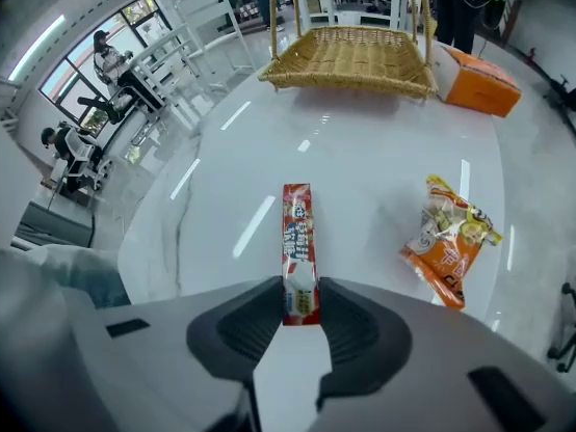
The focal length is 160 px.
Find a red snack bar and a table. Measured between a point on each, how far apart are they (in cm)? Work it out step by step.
Red snack bar: at (298, 232), depth: about 11.6 cm
Table: at (364, 149), depth: about 16.7 cm
Difference across the image: about 11.1 cm
Depth difference = 16.7 - 11.6 = 5.1 cm
Total distance = sqrt(difference across the image^2 + depth difference^2) = sqrt(11.1^2 + 5.1^2) = 12.2 cm
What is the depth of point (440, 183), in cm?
10.1
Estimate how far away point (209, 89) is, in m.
1.336
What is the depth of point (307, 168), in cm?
17.2
